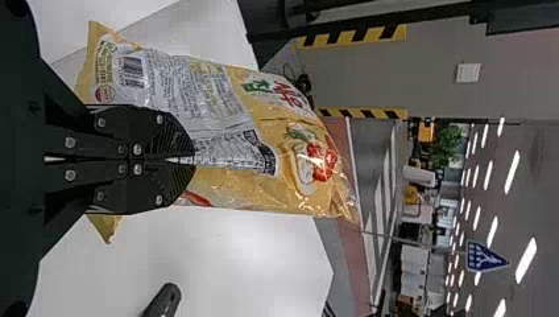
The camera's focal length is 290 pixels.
Operator: Please report how much more distance separates the camera from the point at (491, 300) than from the point at (172, 217).
A) 20.47 m B) 35.76 m C) 11.71 m D) 6.70 m
Robot: D)
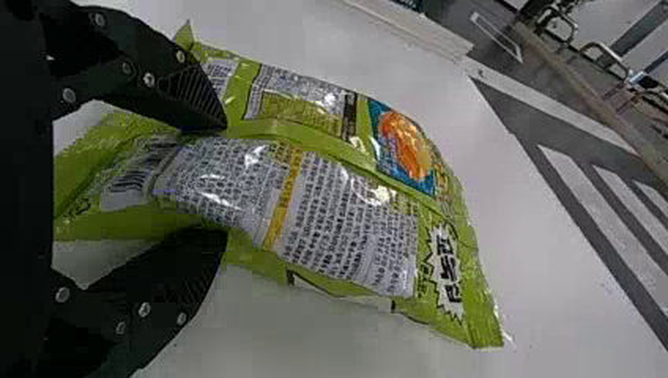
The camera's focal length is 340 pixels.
Operator: Please report how much more distance separates the camera from the point at (607, 259) than from the point at (593, 306).
A) 1.94 m B) 1.03 m
Robot: A)
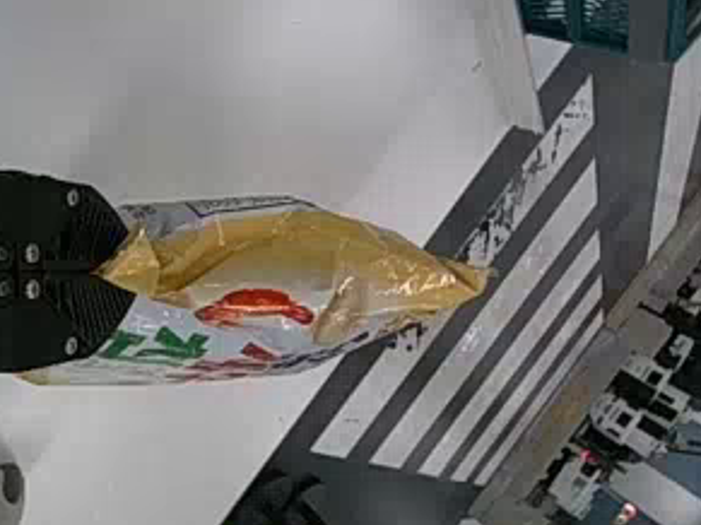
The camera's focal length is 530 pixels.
Operator: Please report how much more distance separates the camera from the point at (605, 449) than from the point at (442, 381).
A) 18.34 m B) 10.33 m C) 5.82 m D) 32.57 m
Robot: C)
